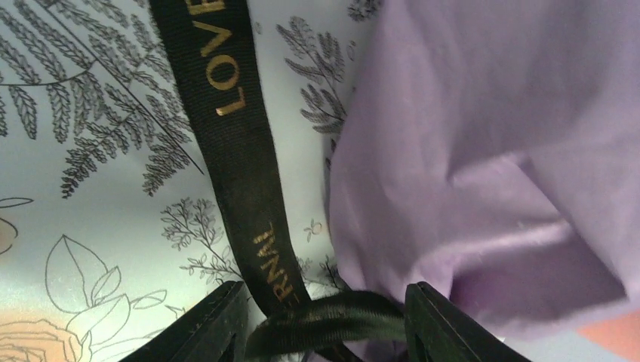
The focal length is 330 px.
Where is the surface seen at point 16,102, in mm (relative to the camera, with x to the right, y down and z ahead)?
(-64, -16, 68)

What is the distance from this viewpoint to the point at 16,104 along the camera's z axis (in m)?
0.068

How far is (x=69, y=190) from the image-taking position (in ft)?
0.263

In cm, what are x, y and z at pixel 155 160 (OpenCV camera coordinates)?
(-4.6, -0.6, 9.1)

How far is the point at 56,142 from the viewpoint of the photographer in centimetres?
7.5

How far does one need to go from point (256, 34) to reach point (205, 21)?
0.051 feet

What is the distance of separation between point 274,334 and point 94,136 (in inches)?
3.08

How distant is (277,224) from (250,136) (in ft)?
0.130

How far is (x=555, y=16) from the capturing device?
69 mm

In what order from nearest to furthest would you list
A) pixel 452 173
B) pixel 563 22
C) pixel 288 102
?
1. pixel 563 22
2. pixel 452 173
3. pixel 288 102

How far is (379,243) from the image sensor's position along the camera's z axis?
11.2 cm

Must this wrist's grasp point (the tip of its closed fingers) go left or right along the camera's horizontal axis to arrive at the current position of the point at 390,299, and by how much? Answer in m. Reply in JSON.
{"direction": "right", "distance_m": 0.022}

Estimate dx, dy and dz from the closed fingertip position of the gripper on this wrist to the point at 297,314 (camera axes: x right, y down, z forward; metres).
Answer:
(-0.010, 0.011, 0.014)

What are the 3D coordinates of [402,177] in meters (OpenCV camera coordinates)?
(0.024, -0.001, 0.098)

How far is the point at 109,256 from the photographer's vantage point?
0.093 metres

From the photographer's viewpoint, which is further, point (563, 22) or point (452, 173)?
point (452, 173)

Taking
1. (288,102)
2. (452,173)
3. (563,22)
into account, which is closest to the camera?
(563,22)

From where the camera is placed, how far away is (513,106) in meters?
0.076

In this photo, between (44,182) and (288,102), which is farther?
(288,102)

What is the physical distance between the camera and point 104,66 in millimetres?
75

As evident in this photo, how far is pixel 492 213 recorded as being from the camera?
0.087m

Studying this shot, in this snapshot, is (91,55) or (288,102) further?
(288,102)

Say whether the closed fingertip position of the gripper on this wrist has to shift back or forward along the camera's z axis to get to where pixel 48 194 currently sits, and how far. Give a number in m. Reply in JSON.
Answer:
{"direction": "back", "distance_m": 0.017}

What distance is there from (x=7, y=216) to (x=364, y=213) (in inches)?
3.78

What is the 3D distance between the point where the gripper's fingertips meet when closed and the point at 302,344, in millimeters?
24

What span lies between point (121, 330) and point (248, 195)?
0.193 feet

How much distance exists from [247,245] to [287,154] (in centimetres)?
3.8
